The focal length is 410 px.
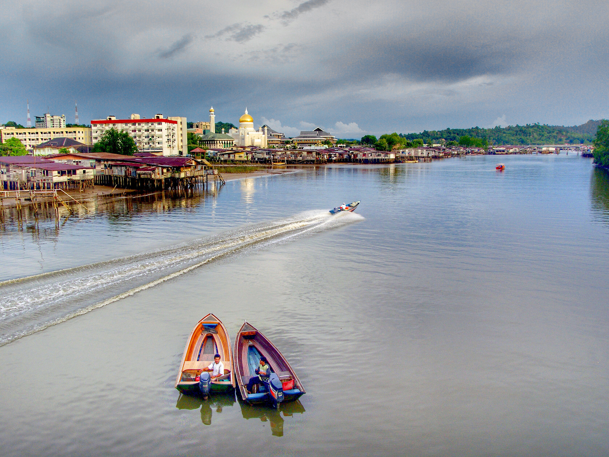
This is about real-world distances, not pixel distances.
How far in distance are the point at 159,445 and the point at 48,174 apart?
4370cm

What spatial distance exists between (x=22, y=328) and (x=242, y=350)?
7.35 metres

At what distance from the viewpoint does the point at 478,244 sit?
1032 inches

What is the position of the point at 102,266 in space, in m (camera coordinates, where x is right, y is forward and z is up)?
(-9.38, 18.90, -1.75)

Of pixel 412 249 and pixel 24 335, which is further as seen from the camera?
pixel 412 249

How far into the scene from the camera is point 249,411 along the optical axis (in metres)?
10.3

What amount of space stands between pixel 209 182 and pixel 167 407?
6061cm

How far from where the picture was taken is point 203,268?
66.7 feet

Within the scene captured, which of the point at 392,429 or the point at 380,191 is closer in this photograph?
the point at 392,429

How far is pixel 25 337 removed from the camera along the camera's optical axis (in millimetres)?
12816

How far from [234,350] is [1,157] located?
4989cm

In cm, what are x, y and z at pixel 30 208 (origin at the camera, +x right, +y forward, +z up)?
(-2488, 3691, 177)

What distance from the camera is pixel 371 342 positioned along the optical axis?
1346 centimetres

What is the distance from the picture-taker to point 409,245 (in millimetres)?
25763

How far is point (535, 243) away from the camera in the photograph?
2670 cm

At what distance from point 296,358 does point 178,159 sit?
50547mm

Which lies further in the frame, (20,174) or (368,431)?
(20,174)

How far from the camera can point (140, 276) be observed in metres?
18.1

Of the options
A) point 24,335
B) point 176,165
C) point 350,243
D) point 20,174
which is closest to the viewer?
point 24,335

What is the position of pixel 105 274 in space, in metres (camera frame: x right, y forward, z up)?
(-8.68, 17.79, -2.02)

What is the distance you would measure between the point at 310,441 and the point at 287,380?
156cm

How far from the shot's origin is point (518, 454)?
30.0 feet

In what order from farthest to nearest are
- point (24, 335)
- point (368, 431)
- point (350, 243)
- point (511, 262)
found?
point (350, 243) > point (511, 262) > point (24, 335) > point (368, 431)
